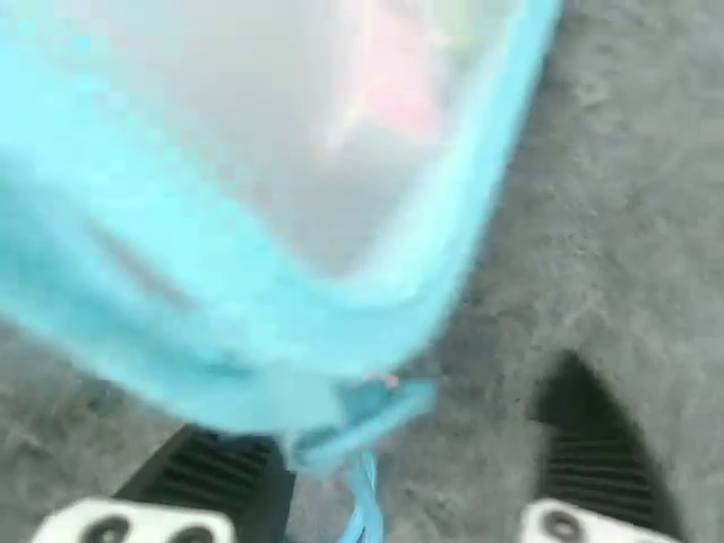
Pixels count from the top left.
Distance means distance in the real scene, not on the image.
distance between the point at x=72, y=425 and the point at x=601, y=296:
18.8 cm.
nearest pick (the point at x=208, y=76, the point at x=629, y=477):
The point at x=629, y=477.
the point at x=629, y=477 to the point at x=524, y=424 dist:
10.2 cm.
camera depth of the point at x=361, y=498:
17.8 cm.
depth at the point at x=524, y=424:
18.6 cm.
